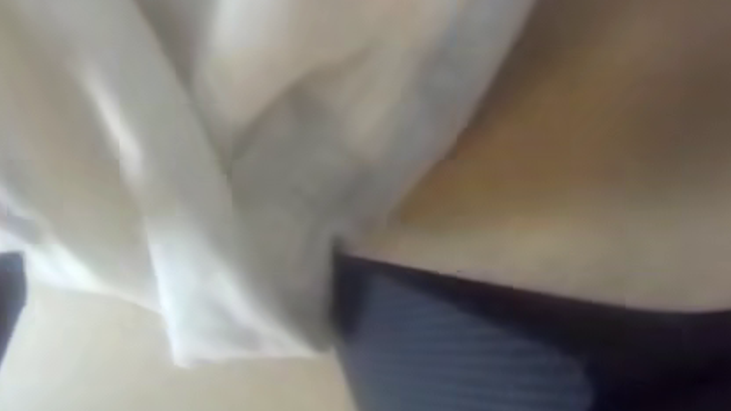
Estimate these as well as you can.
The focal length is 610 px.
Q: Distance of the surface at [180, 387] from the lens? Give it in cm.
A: 16.6 centimeters
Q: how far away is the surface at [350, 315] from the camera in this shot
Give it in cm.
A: 11.2 centimeters
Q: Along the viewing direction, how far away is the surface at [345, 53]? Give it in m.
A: 0.104 meters
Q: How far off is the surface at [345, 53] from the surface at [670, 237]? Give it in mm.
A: 74 millimeters
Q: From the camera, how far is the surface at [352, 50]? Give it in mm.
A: 103 millimeters
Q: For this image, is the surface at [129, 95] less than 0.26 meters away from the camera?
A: yes
